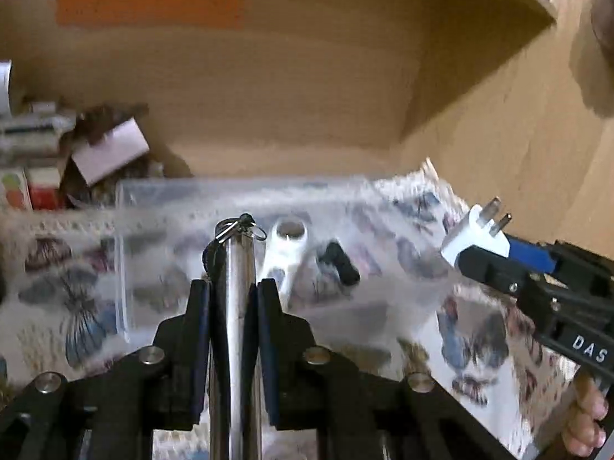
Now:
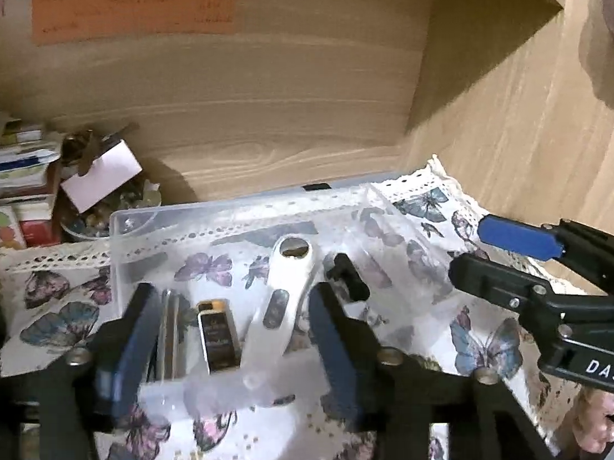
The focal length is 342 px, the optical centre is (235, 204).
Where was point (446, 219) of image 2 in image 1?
[437, 220]
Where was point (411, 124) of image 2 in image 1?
[406, 128]
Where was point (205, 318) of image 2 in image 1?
hidden
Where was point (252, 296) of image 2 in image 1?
hidden
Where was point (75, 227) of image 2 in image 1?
[81, 198]
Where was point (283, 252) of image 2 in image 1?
[280, 233]
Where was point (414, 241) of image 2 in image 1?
[404, 237]
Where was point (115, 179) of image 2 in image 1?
[123, 155]
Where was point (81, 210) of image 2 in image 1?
[88, 181]
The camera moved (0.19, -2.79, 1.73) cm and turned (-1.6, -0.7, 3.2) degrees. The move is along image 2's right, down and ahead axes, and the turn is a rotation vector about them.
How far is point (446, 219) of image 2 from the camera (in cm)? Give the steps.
Same point in image 1: (437, 220)
Lens distortion: too large to triangulate
Estimated depth ≈ 42.5 cm
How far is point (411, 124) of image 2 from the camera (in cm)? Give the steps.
Same point in image 1: (406, 128)
Lens distortion: too large to triangulate
Estimated depth ≈ 49.9 cm
